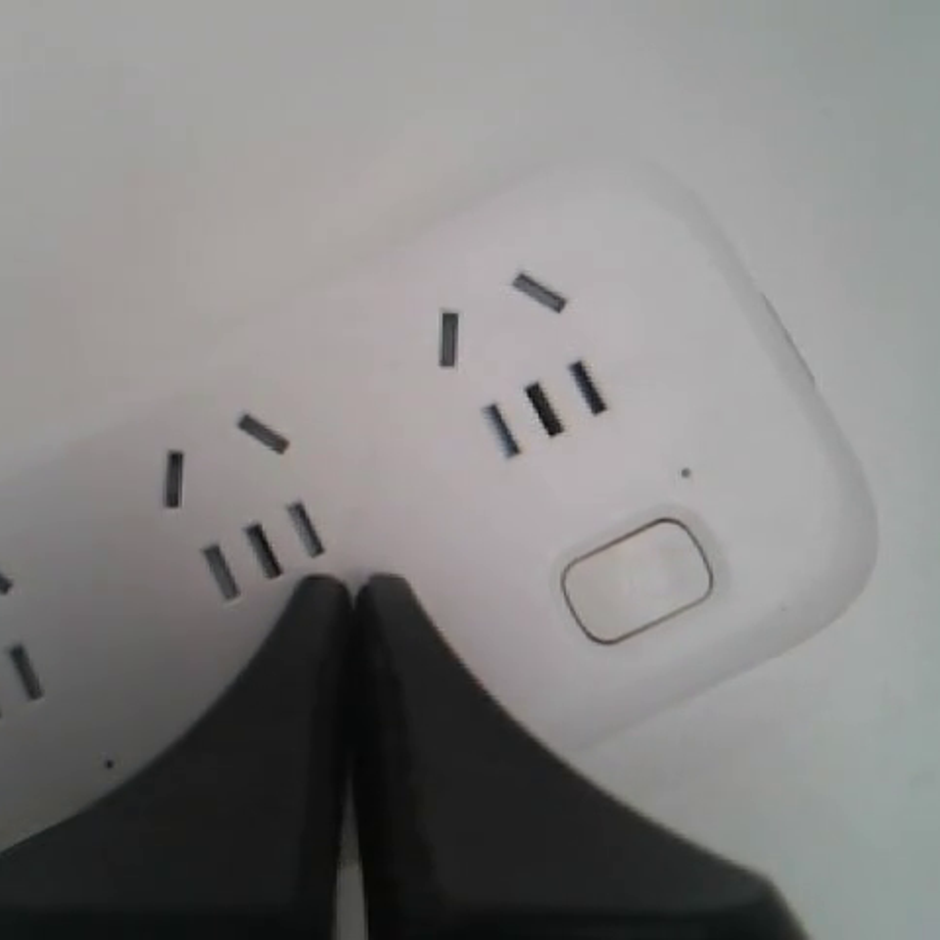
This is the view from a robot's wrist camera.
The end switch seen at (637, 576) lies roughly 40 mm from the fingertips.
